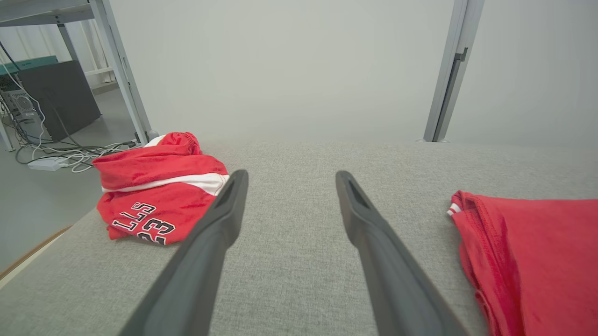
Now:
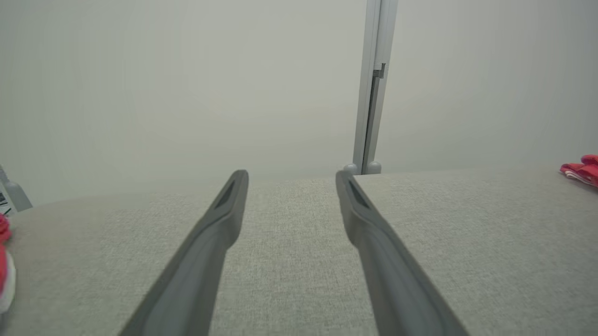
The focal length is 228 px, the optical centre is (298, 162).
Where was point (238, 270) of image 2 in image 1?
[355, 177]
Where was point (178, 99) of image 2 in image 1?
[283, 74]
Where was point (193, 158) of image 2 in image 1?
[287, 122]
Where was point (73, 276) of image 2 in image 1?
[257, 171]
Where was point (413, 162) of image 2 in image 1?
[484, 143]
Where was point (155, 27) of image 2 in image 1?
[274, 16]
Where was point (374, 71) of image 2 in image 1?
[456, 54]
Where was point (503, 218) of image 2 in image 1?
[551, 174]
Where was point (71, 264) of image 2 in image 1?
[253, 166]
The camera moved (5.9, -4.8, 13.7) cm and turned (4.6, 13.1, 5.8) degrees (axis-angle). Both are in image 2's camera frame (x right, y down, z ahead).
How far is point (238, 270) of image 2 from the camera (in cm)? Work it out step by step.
Match in image 1: (355, 177)
Lens distortion: small
Corrected for the turn = (355, 177) rotated by (-4.6, -13.1, -5.8) degrees = (304, 192)
Parallax in y = 192 - 270 = -78 px
Pixels from centre = 192 - 162 = 30 px
Depth = (focal length × move down - pixels from centre × move ahead) / parallax = (228 × (-4.8) - 30 × 13.7) / (-78) = (-1094.4 - 411) / (-78) = -1505.4 / (-78) = 19.3 cm
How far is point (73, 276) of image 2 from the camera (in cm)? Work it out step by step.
Match in image 1: (257, 171)
Lens distortion: too large to triangulate
Depth by eye ≈ 18.6 cm
